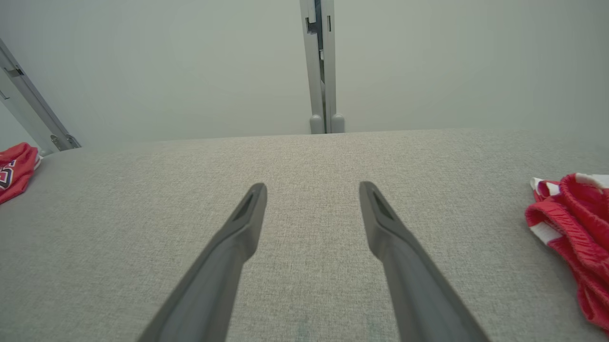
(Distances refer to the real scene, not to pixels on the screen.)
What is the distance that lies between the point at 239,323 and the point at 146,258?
0.391 ft

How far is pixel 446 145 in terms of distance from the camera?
0.33 meters

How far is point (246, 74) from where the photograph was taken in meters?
0.69

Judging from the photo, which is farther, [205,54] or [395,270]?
[205,54]

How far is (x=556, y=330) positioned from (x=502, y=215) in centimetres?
10.1

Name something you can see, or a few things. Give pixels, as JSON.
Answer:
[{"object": "garment", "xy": [14, 171]}]

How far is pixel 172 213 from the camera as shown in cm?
26.4

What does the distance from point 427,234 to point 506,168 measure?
15.7cm

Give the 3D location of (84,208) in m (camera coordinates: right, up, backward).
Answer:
(-0.283, -0.050, -0.292)

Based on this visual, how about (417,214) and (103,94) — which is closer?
(417,214)

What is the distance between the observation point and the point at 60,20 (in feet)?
2.08

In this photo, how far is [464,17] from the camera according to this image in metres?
0.54

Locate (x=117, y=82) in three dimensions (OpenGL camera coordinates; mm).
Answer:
(-606, 284, -742)

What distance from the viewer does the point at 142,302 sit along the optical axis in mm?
188

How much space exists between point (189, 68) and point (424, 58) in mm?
663

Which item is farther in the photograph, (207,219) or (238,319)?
(207,219)

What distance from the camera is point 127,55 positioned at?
0.69 metres

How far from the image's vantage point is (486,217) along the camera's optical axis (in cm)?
21.8
